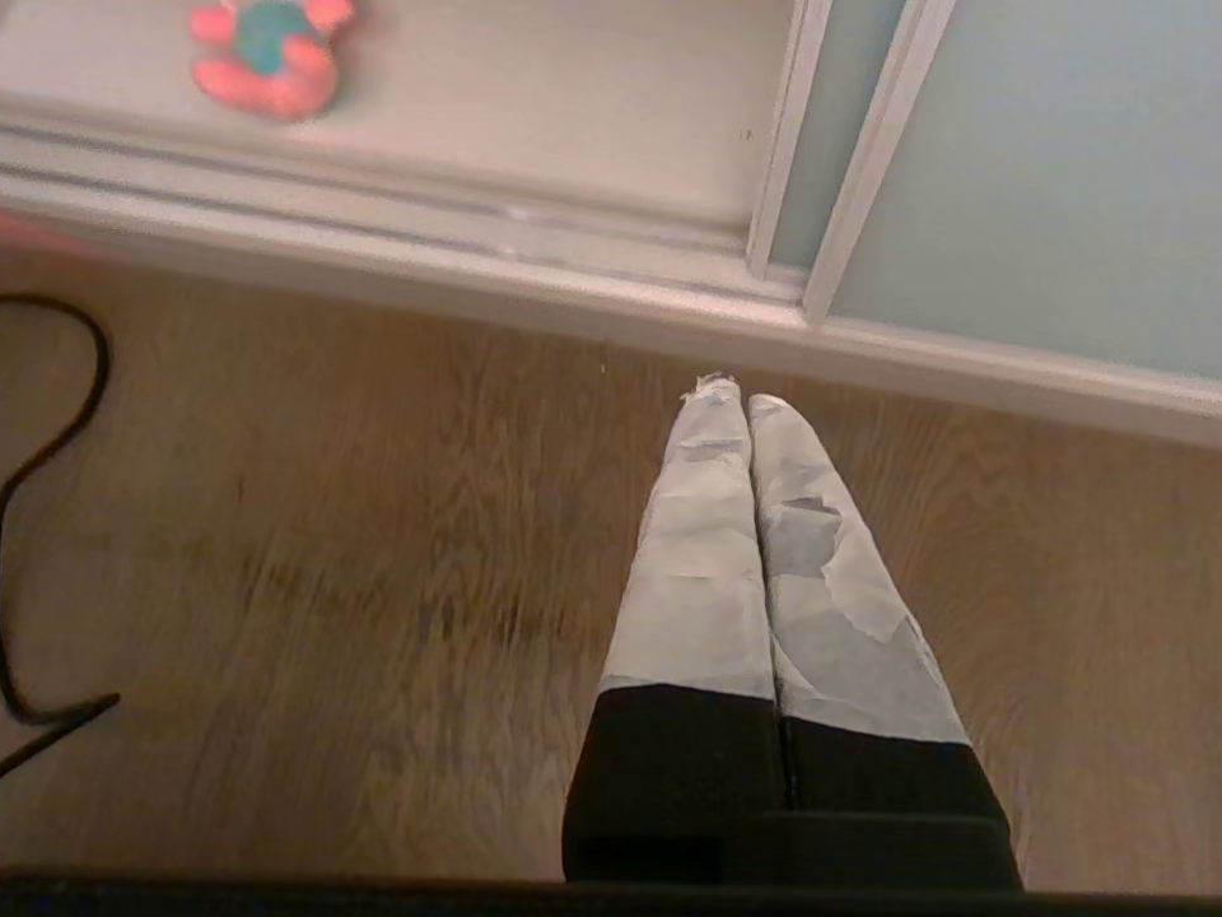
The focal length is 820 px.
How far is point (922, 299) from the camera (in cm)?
62.5
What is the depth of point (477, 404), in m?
0.717
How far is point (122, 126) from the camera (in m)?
0.714
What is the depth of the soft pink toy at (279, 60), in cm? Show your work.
Actual size ≈ 10.4 cm
Opposite edges: (200, 60), (334, 60)
Size in pixels = 334 - 200 = 134 px
Depth = focal length · actual size / size in pixels = 820 · 10.4 / 134 = 63.6 cm
